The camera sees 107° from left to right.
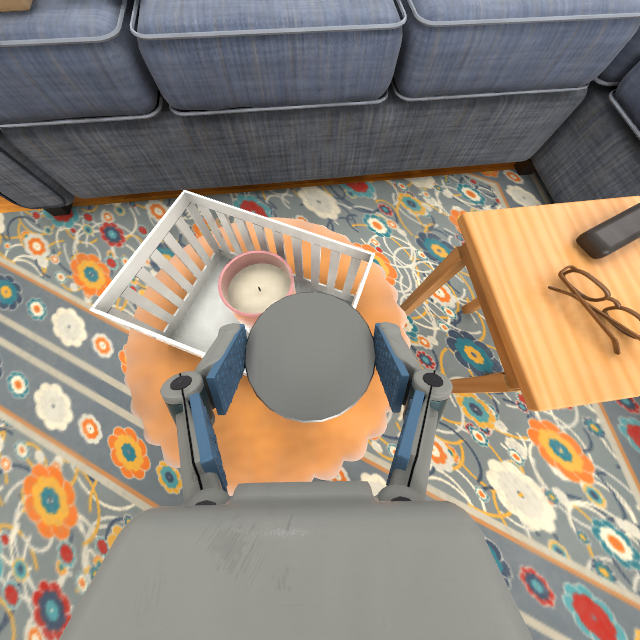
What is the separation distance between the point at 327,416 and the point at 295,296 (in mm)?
71

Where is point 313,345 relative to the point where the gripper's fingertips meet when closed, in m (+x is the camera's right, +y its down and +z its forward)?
(0.002, -0.001, 0.001)

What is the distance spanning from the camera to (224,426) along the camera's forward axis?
270mm

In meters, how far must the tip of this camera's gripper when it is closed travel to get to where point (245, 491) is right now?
0.086

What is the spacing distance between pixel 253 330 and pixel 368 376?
0.071 metres

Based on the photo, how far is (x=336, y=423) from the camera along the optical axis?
0.277 m

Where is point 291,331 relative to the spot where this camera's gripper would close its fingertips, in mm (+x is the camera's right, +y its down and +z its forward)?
(-11, -9, 3)

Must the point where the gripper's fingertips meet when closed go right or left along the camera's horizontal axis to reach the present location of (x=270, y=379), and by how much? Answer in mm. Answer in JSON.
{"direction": "left", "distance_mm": 22}

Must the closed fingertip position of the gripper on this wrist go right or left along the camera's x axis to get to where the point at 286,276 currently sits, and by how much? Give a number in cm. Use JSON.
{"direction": "left", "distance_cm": 3.1}

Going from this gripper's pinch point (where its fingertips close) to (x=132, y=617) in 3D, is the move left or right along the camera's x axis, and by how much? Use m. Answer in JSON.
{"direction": "left", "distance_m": 0.022}

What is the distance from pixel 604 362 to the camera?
0.304 m

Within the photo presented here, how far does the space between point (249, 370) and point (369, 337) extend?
0.071 m

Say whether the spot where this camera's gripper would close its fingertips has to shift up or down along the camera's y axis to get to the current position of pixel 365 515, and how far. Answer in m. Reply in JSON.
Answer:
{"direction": "down", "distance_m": 0.022}

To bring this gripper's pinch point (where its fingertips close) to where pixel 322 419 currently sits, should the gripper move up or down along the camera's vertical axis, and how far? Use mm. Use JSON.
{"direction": "down", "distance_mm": 36}

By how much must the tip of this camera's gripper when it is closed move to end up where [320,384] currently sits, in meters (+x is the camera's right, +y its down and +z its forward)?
(0.006, 0.019, -0.006)

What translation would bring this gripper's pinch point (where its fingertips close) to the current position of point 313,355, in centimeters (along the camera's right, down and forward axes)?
(0.2, 0.4, -0.1)

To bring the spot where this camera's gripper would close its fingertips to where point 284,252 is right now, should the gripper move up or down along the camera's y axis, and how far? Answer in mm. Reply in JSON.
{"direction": "up", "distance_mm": 92}

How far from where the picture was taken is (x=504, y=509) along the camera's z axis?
2.091 ft

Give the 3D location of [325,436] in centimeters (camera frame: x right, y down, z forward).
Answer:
(0.6, 13.5, 27.3)

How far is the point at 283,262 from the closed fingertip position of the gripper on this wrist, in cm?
13.4
